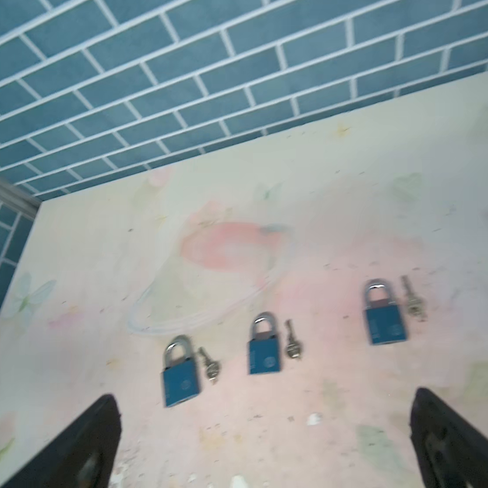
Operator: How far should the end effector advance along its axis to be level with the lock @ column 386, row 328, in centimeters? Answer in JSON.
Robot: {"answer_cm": 17.5}
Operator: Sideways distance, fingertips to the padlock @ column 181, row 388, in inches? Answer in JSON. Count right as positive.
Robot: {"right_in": -3.6}
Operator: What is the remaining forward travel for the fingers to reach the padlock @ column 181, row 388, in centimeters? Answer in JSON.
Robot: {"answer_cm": 18.4}
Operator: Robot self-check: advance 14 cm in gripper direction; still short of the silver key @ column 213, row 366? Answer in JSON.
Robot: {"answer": true}
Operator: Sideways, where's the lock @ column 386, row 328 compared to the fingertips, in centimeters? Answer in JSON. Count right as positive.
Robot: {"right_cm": 13.5}
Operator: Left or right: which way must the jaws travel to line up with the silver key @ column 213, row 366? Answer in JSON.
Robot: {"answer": "left"}
